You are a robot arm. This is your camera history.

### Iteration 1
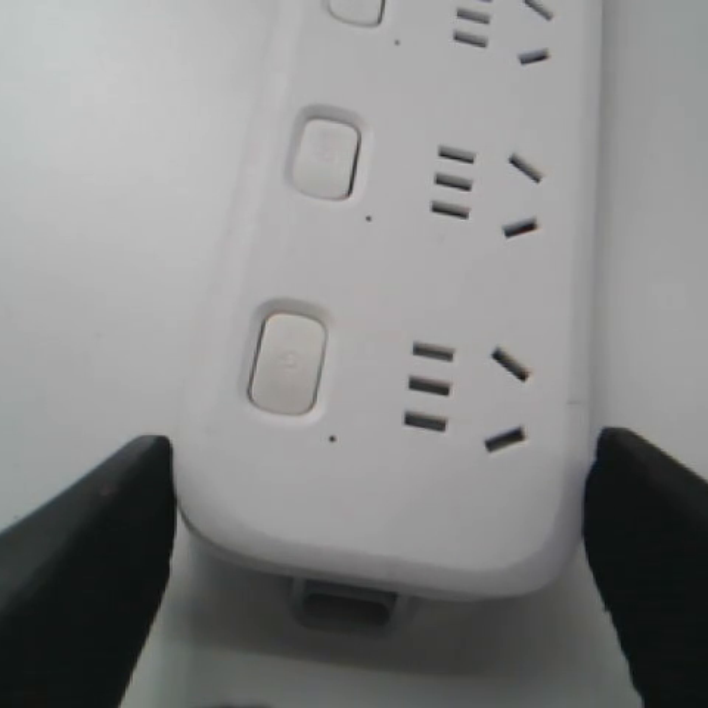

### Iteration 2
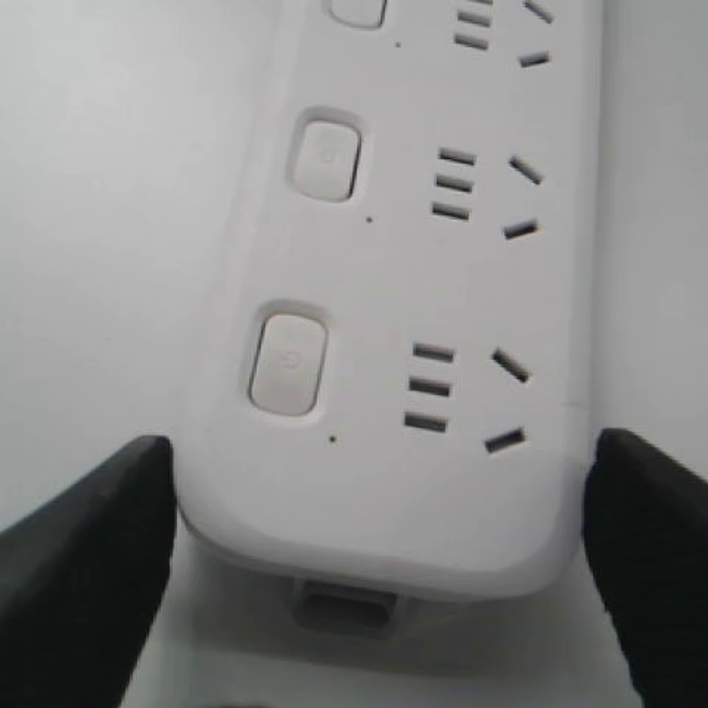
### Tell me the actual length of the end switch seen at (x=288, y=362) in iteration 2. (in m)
I'd put the end switch seen at (x=288, y=362) in iteration 2 at 0.02 metres.


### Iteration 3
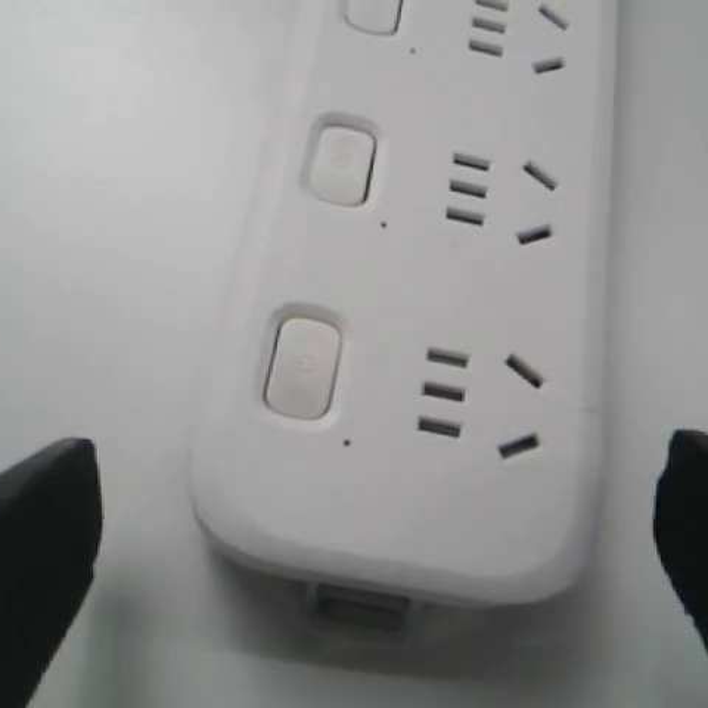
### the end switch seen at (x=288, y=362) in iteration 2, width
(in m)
Maybe 0.01 metres.

